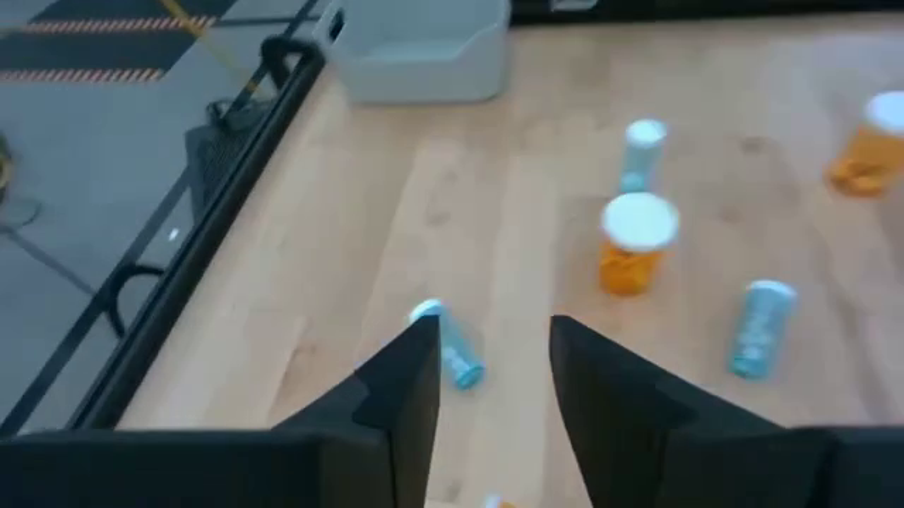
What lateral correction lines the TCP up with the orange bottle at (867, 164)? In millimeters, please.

296 mm right to line up with the orange bottle at (867, 164).

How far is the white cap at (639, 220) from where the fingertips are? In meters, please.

Roughly 0.213 m.

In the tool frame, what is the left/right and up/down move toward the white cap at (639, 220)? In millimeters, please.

The in-plane displacement from the gripper axis to the white cap at (639, 220) amounts to 105 mm right and 21 mm down.

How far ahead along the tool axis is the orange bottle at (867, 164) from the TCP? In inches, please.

Estimated 9.7 in.

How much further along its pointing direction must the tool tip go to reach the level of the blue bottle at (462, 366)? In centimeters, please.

Approx. 16.1 cm.

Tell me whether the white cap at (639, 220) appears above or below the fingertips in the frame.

In the frame, the white cap at (639, 220) is above the fingertips.

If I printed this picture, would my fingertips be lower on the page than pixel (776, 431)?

No.

